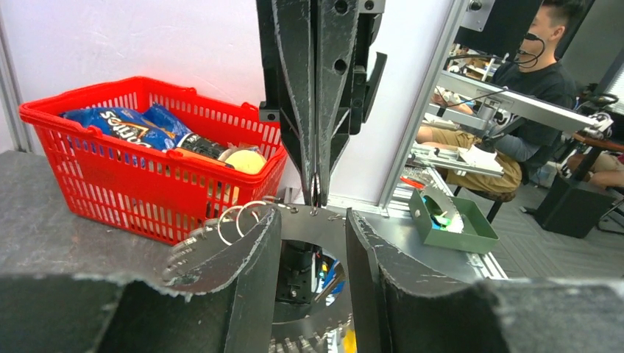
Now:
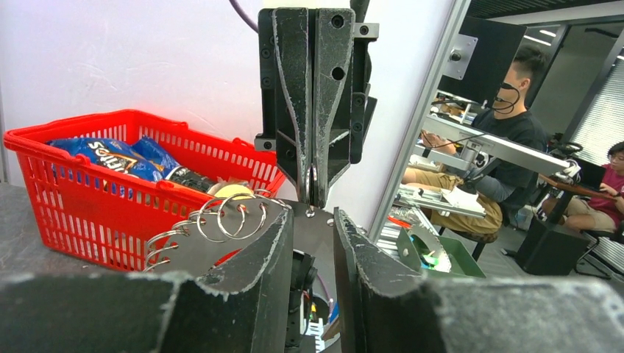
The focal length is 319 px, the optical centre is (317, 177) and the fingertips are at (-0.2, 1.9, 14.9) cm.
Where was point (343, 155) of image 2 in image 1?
[343, 130]
